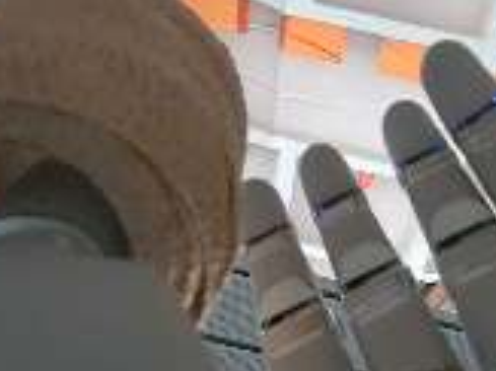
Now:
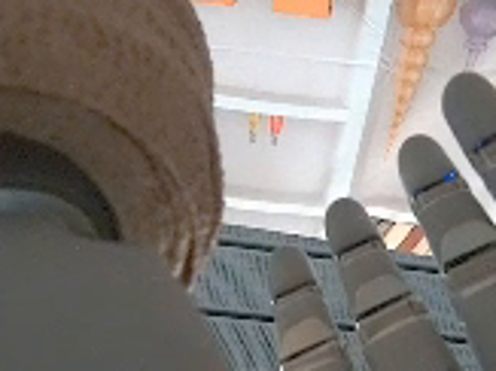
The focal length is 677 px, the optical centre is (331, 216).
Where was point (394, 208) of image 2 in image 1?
hidden
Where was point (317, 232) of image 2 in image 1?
hidden
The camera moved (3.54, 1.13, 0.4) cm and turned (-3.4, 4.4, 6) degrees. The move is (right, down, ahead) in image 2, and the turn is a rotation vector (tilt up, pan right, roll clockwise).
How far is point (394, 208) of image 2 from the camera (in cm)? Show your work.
In image 1: hidden, so can't triangulate
Depth by eye: about 86.1 cm
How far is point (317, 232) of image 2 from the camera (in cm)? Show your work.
In image 1: hidden, so can't triangulate
Depth by eye: about 89.9 cm
